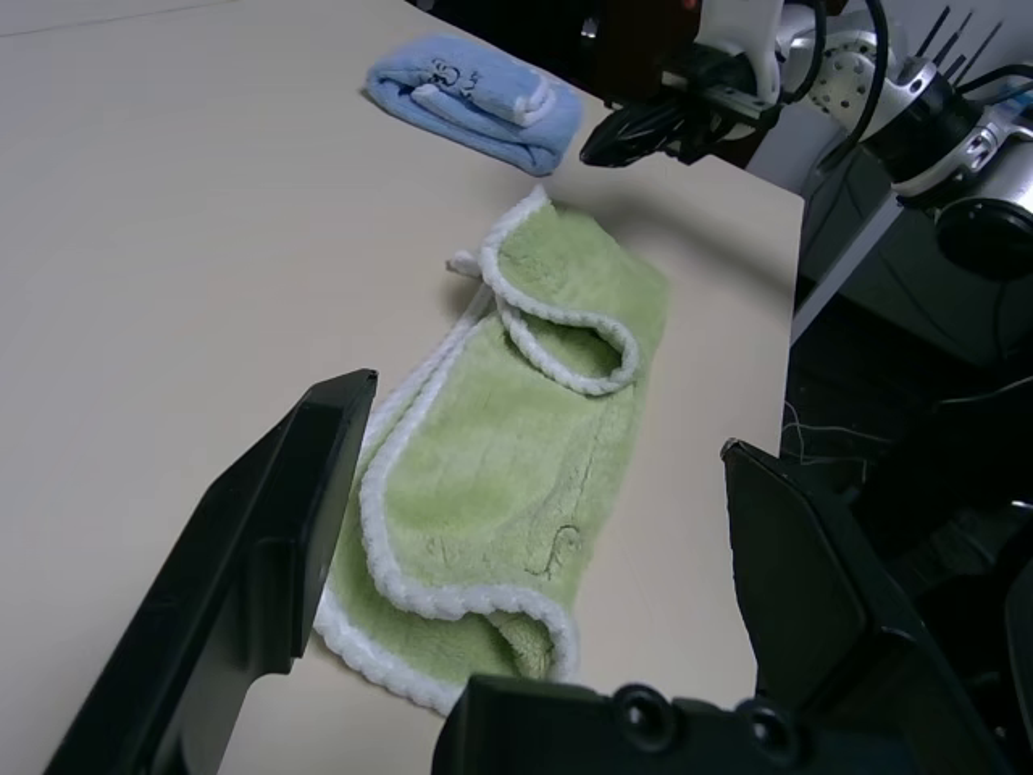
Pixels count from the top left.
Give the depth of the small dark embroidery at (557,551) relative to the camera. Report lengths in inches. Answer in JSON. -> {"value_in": 9.5}
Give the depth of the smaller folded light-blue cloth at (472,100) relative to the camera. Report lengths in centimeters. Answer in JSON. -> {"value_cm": 49.8}
